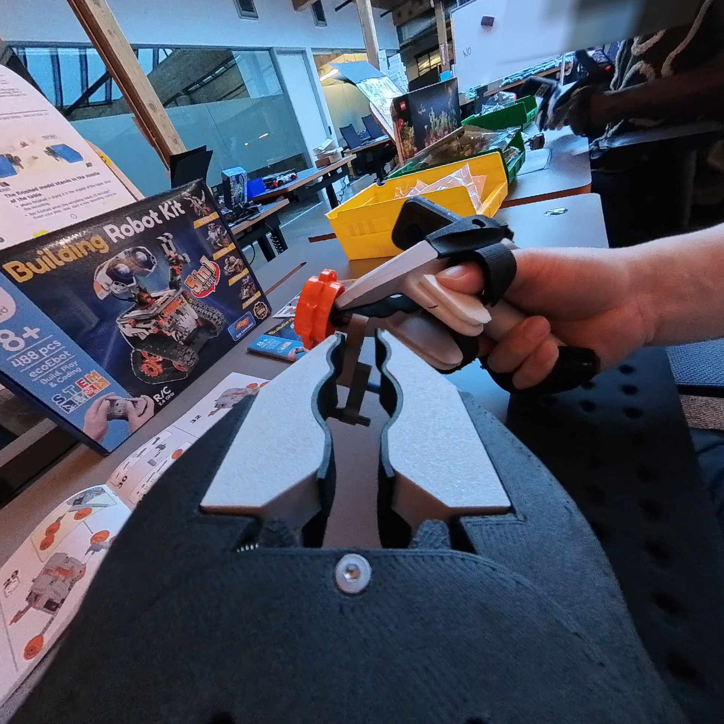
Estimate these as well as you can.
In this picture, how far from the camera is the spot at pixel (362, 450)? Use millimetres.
About 261 millimetres.
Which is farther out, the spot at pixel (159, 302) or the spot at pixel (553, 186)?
The spot at pixel (553, 186).
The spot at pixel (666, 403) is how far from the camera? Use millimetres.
About 195 millimetres.
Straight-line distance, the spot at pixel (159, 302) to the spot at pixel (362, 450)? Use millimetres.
About 335 millimetres.
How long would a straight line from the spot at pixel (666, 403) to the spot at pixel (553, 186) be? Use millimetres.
About 660 millimetres.
